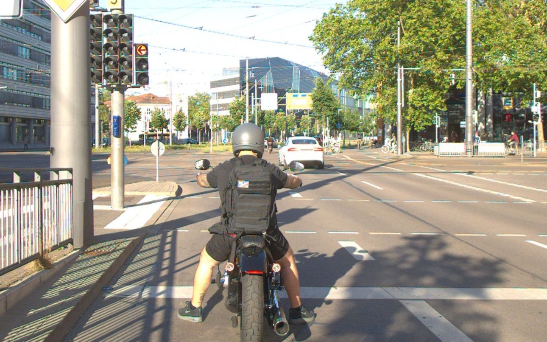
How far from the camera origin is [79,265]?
7461 mm

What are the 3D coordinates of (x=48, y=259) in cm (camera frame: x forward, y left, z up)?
(687, 227, -86)

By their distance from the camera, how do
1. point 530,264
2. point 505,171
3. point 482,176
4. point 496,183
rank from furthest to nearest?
point 505,171
point 482,176
point 496,183
point 530,264

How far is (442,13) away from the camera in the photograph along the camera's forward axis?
60.7m

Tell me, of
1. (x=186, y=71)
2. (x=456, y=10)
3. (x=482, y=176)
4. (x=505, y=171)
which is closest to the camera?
(x=482, y=176)

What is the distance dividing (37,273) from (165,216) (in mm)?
6454

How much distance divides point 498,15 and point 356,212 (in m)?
53.4

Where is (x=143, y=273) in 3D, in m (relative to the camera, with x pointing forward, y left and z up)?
(7.57, 1.44, -1.08)

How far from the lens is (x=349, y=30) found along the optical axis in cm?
6141

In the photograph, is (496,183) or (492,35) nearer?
(496,183)

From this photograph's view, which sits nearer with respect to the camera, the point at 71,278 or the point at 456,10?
the point at 71,278

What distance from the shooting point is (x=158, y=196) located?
54.9 ft

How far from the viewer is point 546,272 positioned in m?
8.22

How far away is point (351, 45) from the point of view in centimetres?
6234

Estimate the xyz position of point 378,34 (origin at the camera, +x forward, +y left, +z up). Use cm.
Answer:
(6206, -956, 1184)

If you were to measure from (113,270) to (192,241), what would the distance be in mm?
2521

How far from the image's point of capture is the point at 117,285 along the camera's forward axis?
710 centimetres

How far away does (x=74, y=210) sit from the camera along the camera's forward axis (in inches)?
327

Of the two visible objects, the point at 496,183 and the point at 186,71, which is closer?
the point at 496,183

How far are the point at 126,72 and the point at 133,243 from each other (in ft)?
17.7

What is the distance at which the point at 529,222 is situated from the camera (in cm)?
1318

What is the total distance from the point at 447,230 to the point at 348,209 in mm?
3184

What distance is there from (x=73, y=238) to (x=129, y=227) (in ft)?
9.43
